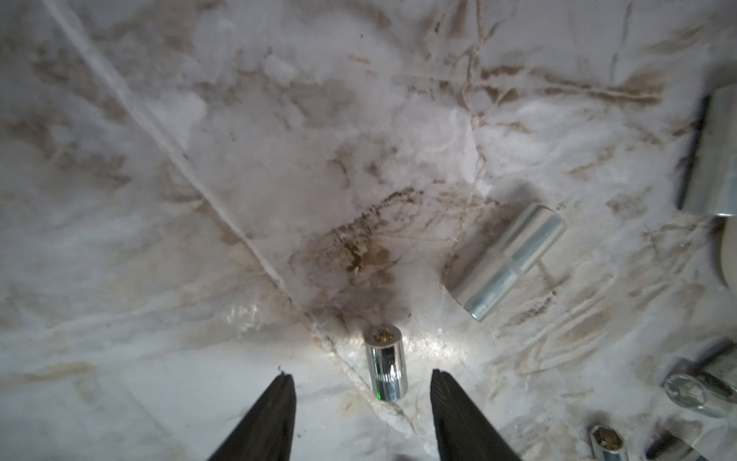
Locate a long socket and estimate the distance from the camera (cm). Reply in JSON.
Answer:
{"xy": [506, 261], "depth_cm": 10.0}

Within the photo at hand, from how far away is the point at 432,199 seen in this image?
0.105 metres

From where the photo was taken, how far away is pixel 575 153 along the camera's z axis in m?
0.108

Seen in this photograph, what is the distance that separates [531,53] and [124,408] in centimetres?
21.4

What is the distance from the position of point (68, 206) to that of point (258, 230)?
2.61 inches

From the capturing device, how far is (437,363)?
12.2 centimetres

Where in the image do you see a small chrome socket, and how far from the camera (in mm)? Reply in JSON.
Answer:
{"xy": [385, 367], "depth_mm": 104}

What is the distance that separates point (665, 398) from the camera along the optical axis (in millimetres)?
141

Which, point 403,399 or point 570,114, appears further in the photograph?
point 403,399

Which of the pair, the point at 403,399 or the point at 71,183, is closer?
the point at 71,183

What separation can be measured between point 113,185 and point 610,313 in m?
0.219

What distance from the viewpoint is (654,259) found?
0.401ft

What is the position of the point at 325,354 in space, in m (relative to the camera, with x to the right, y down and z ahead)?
(-0.017, 0.048, 0.115)

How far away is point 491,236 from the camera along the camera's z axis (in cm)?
11.1

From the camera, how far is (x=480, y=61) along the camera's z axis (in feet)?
0.317

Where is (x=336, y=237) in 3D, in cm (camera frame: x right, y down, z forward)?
(-1.1, -0.1, 10.5)

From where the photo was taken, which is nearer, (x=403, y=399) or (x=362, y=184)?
(x=362, y=184)

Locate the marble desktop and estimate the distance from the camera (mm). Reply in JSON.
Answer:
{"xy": [239, 159], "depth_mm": 95}

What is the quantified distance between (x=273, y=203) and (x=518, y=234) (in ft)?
0.311

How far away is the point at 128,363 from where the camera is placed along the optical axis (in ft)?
0.352
